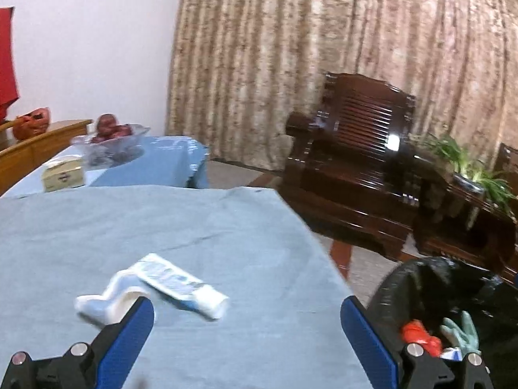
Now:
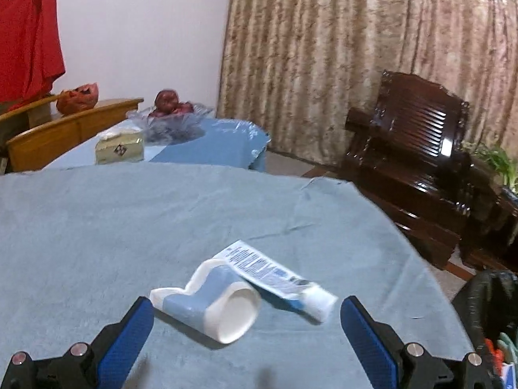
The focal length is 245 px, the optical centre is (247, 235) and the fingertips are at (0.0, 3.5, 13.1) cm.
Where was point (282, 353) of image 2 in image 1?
[179, 346]
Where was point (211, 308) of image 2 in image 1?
[111, 308]
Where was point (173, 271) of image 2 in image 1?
[98, 282]
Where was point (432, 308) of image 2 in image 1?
[332, 302]
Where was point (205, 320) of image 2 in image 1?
[107, 317]
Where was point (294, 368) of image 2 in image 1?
[189, 358]
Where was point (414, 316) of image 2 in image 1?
[313, 310]
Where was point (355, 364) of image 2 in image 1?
[247, 356]
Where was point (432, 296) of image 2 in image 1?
[333, 290]
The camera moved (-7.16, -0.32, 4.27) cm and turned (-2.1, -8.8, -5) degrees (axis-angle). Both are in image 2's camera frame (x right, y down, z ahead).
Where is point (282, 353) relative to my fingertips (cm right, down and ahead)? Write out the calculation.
Match in image 1: (179, 346)
Lens distortion: too large to triangulate
Depth: about 18.7 cm
Right of the camera: about 2.9 cm
Down from the camera: about 9.9 cm
From the fingertips = (right, down, depth) - fingertips = (2.9, 9.9, 18.7) - (0.0, 3.5, 13.1) = (2.9, 6.4, 5.6) cm
If I closed now, would that point be between the fingertips? no
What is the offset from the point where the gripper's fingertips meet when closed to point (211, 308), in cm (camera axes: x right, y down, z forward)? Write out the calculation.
Match in image 1: (111, 308)
Lens distortion: too large to triangulate
Depth: about 16.8 cm
Right of the camera: about -2.6 cm
Down from the camera: about 5.3 cm
From the fingertips = (right, down, depth) - fingertips = (-2.6, 5.3, 16.8) - (0.0, 3.5, 13.1) = (-2.6, 1.8, 3.7) cm
If I closed now, would that point be between the fingertips? no
